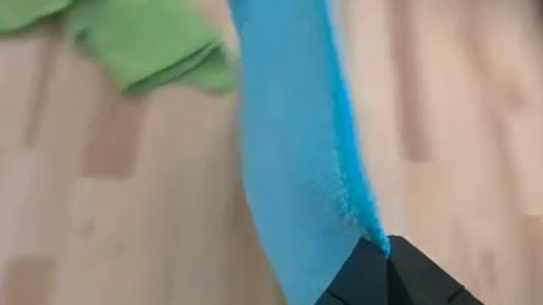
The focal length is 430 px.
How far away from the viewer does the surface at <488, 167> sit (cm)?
44.5cm
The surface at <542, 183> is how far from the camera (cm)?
44.0cm
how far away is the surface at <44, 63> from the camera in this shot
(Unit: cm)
46.8cm
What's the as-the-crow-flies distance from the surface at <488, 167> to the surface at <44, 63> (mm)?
470mm
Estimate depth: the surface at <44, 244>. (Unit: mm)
391mm
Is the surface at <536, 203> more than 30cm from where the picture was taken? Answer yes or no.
yes
